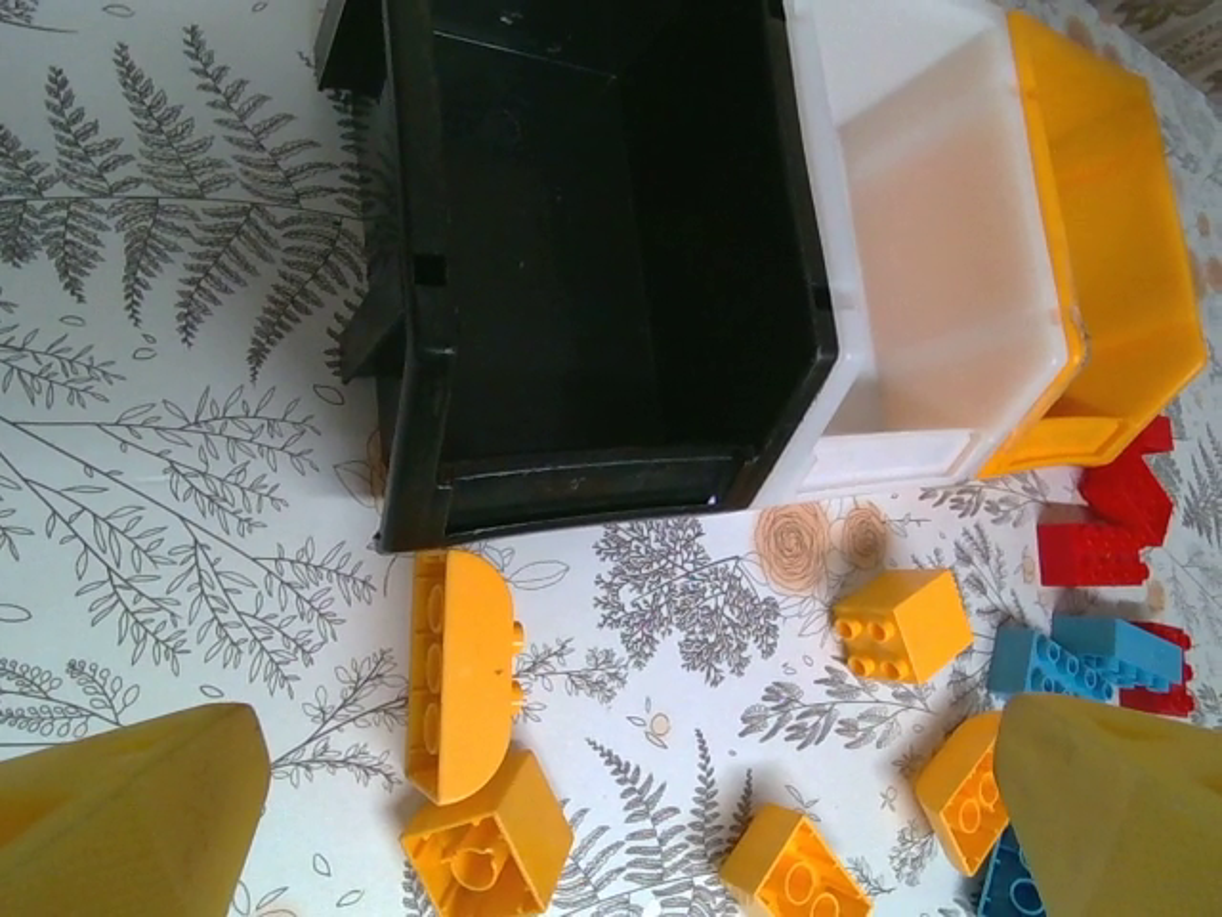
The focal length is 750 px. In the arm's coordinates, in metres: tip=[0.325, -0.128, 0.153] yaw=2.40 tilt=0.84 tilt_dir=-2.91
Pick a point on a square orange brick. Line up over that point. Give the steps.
Square orange brick: at (487, 841)
Where the gripper would land: (371, 672)
Offset right in the picture ≈ 0.028 m
Offset up in the picture ≈ -0.044 m
Picture right, in the arm's axes = (cos(yaw), sin(yaw)) = (cos(2.40), sin(2.40)) = (-0.737, 0.675)
Picture up, in the arm's axes = (-sin(yaw), cos(yaw)) = (-0.675, -0.737)
Move = offset right * picture right + offset up * picture up = 0.028 * (-0.737, 0.675) + (-0.044) * (-0.675, -0.737) = (0.009, 0.051) m
New position = tip + move = (0.325, -0.128) + (0.009, 0.051) = (0.334, -0.077) m
Distance to move = sqrt(0.009^2 + 0.051^2) = 0.052 m
Already lined up (within 0.02 m)? 0.052 >= 0.02, so no
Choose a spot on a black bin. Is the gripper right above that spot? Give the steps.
Black bin: at (575, 251)
Where the gripper would land: (371, 672)
Offset right in the picture ≈ 0.061 m
Offset up in the picture ≈ 0.140 m
Picture right, in the arm's axes = (cos(yaw), sin(yaw)) = (cos(2.40), sin(2.40)) = (-0.737, 0.675)
Picture up, in the arm's axes = (-sin(yaw), cos(yaw)) = (-0.675, -0.737)
Move = offset right * picture right + offset up * picture up = 0.061 * (-0.737, 0.675) + 0.140 * (-0.675, -0.737) = (-0.139, -0.062) m
New position = tip + move = (0.325, -0.128) + (-0.139, -0.062) = (0.186, -0.190) m
Distance to move = sqrt((-0.139)^2 + (-0.062)^2) = 0.152 m
Lined up (within 0.02 m)? 0.152 >= 0.02, so no
